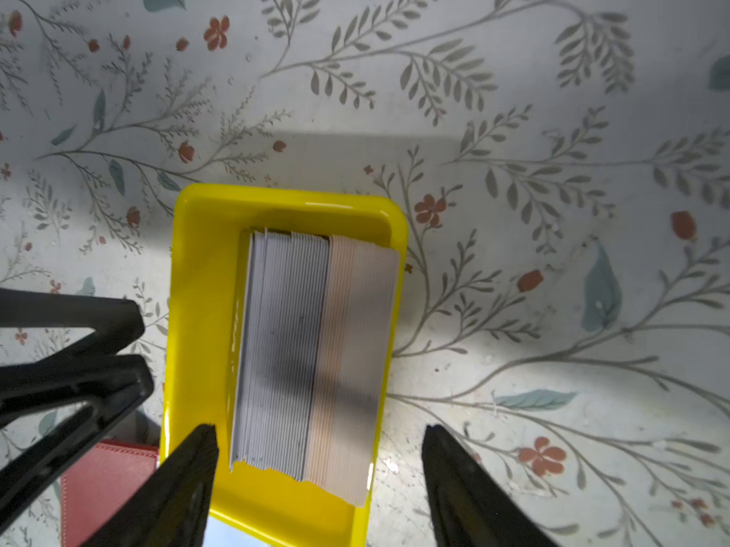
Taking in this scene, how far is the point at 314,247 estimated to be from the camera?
10.1cm

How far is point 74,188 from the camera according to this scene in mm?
178

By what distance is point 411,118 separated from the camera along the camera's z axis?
13.8 cm

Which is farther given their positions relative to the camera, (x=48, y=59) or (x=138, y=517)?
(x=48, y=59)

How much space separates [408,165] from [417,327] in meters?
0.068

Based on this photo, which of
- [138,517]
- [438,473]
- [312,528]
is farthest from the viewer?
[312,528]

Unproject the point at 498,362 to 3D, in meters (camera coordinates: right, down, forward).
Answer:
(0.055, 0.035, 0.139)

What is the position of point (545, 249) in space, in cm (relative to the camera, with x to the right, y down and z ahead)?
(7.0, -0.9, 13.3)

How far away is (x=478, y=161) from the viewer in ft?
0.440

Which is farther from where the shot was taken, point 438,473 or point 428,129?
point 428,129

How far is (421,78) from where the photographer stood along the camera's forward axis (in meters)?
0.136

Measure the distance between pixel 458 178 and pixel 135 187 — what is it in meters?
0.181

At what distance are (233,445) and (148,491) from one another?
0.053 m

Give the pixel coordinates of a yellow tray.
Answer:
(205,284)

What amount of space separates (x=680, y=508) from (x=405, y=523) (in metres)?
0.103

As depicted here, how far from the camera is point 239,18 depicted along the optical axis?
148 millimetres

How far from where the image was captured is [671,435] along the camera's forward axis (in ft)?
0.427

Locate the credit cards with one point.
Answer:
(286,341)

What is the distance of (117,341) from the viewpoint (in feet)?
0.321
